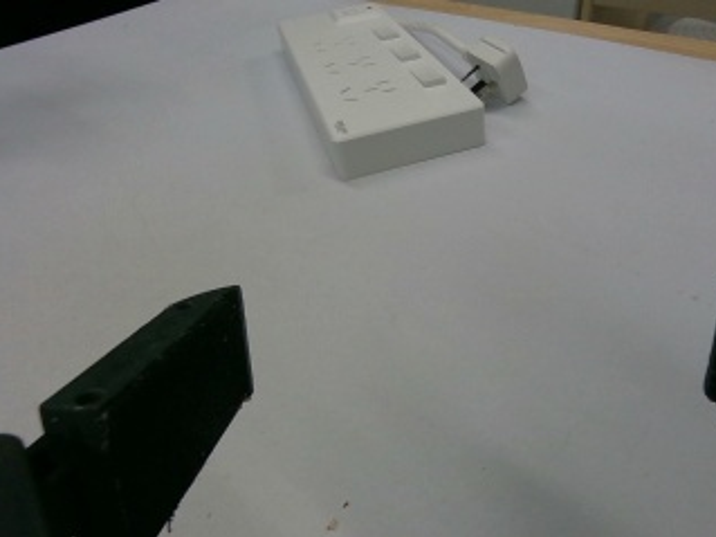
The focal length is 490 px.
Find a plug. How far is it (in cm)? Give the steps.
Pixel: (490, 55)
Edge pixels: (476, 44), (522, 90)
Span in pixels = sqrt((522 - 476)**2 + (90 - 44)**2) = 65 px
Physical span ~ 4.0 cm
Distance = focal length * physical span / span in pixels = 490 * 4.0 / 65 = 30.2 cm
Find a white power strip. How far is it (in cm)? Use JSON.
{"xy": [398, 115], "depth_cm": 26.0}
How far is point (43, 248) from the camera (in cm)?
23.9
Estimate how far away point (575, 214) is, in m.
0.23
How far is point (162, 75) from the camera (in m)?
0.39
